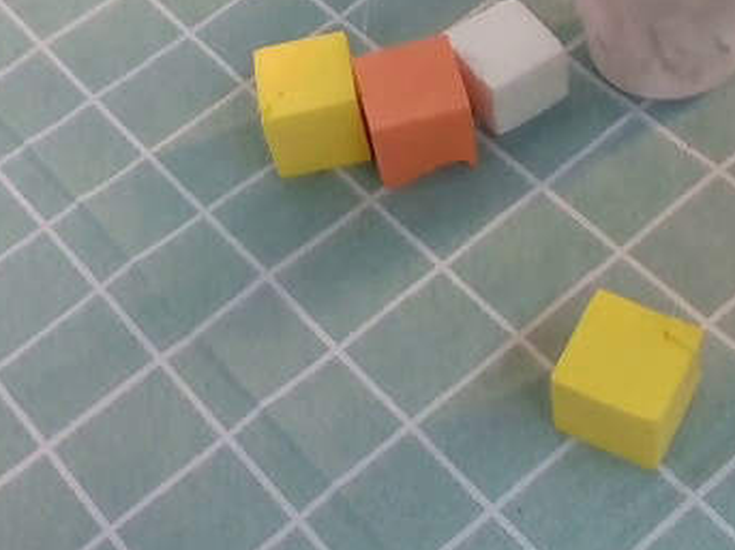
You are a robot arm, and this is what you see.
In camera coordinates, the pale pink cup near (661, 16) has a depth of 426 millimetres.
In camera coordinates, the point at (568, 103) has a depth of 485 millimetres.
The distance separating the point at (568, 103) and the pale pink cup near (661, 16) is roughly 66 millimetres.
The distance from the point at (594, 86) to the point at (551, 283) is 88 millimetres.
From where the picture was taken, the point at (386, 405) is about 429 millimetres away.
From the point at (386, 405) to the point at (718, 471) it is 107 millimetres.
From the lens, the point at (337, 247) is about 466 millimetres away.
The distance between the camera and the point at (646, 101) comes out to 480 millimetres.
